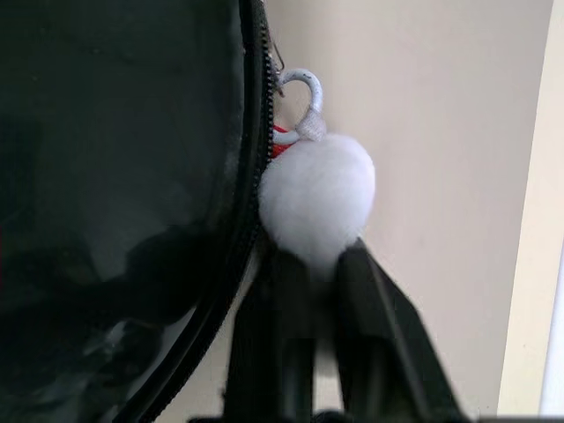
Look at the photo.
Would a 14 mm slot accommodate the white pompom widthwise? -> No
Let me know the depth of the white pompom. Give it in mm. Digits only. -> 73
